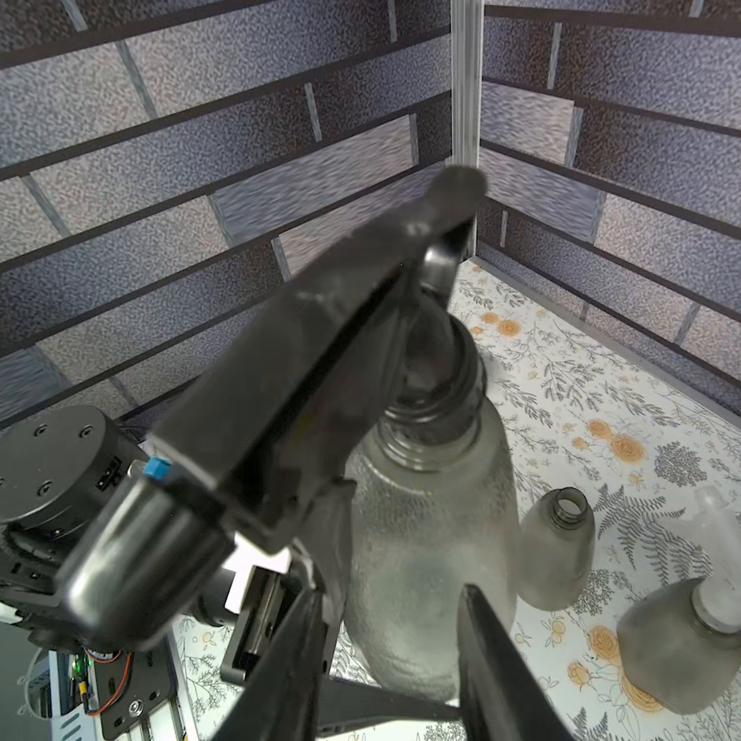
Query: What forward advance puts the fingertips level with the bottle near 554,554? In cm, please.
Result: That'd be 20.4 cm.
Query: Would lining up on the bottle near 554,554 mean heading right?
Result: yep
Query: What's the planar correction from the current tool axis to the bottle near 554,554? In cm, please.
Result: It's 14.9 cm to the right and 21.3 cm down.
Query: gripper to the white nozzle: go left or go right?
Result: Right, I think.
